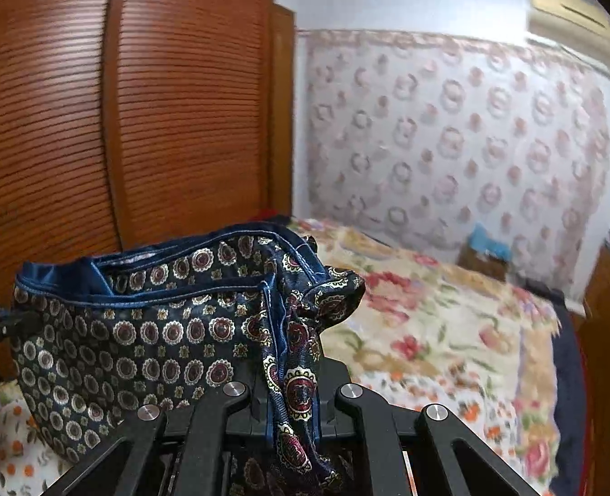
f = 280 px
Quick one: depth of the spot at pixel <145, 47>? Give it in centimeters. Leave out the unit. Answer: 61.1
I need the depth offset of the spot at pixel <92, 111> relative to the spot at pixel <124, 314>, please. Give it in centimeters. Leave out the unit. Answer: 44.0
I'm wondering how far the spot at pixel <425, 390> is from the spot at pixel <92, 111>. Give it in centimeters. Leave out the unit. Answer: 116.8
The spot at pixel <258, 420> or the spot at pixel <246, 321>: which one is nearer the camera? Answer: spot at pixel <258, 420>
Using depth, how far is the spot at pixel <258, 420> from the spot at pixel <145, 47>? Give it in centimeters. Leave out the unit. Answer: 101.0
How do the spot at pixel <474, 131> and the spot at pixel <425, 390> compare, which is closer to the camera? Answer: spot at pixel <425, 390>
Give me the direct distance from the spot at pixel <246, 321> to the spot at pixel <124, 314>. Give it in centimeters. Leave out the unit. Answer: 7.7
